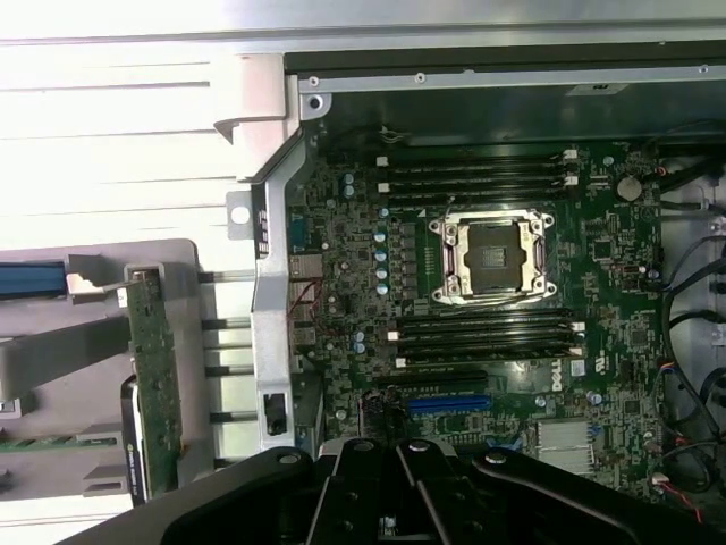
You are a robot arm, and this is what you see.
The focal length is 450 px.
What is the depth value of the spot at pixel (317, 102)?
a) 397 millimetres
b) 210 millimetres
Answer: b) 210 millimetres
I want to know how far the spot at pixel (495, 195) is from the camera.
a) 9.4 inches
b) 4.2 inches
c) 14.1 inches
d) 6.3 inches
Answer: c) 14.1 inches
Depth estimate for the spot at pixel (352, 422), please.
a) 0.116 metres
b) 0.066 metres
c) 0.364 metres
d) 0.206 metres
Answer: c) 0.364 metres
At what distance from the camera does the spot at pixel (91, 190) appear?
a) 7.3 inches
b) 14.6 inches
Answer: b) 14.6 inches
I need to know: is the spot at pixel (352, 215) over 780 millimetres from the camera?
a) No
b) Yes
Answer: a) No
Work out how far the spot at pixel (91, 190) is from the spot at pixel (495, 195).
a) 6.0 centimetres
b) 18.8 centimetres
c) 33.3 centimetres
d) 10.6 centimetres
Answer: c) 33.3 centimetres
